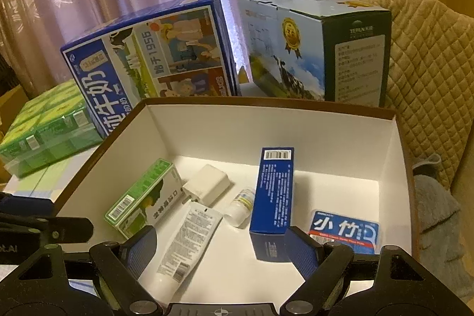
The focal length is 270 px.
How should the small green carton @ (153, 194) be displaced, using the camera's left/right, up/down and forward/back directions, so that it sits where the cardboard box @ (172, 48) is? Answer: Right: 0.013 metres, up: 0.217 metres and forward: 0.040 metres.
The small blue carton @ (273, 194) needs to end up where the cardboard box @ (172, 48) is; how far left/right, up/down and forward/back should it go by the camera's axes? Answer: Left: 0.128 metres, up: 0.210 metres and forward: 0.106 metres.
I'm curious, is the small blue carton @ (273, 194) narrower than 0.016 metres? Write 1 for yes and 0 for no. Answer: 0
